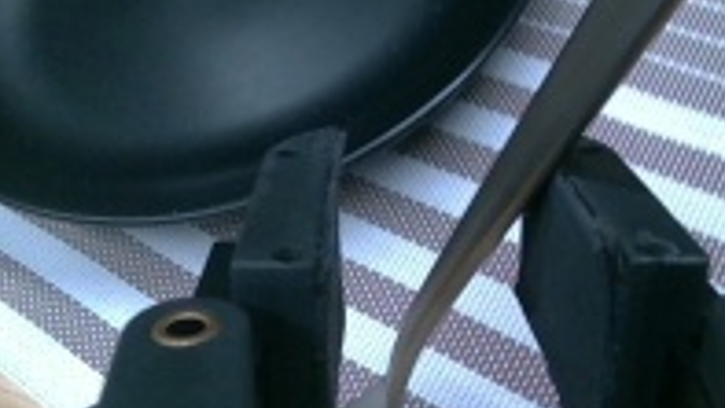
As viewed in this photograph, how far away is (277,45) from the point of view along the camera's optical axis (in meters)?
0.240

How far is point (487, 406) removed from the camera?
184 mm

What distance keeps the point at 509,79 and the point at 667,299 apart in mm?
159

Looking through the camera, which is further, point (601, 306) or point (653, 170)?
point (653, 170)

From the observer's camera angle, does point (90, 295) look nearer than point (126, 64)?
Yes

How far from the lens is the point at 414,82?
21.2 centimetres

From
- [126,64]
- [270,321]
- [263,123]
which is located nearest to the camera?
[270,321]

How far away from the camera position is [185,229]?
0.733 ft

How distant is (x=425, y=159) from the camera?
219 millimetres

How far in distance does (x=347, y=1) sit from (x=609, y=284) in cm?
18.4

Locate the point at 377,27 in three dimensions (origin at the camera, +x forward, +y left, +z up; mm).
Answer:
(235, -4, 53)

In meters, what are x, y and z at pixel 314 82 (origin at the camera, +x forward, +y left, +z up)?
(0.230, 0.014, 0.035)

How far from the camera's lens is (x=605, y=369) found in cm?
7.7

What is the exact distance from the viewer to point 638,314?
0.074m

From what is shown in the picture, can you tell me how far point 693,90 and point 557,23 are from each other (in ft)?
0.143

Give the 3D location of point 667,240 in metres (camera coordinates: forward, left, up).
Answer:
(0.075, -0.029, -0.003)

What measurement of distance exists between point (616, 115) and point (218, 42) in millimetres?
120

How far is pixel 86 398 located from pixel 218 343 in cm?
15.2

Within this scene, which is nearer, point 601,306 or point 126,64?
point 601,306

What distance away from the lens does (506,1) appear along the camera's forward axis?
0.685 feet

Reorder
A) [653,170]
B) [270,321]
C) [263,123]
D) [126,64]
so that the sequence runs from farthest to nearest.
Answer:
[126,64]
[263,123]
[653,170]
[270,321]

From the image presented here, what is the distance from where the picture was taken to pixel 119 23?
0.258 meters
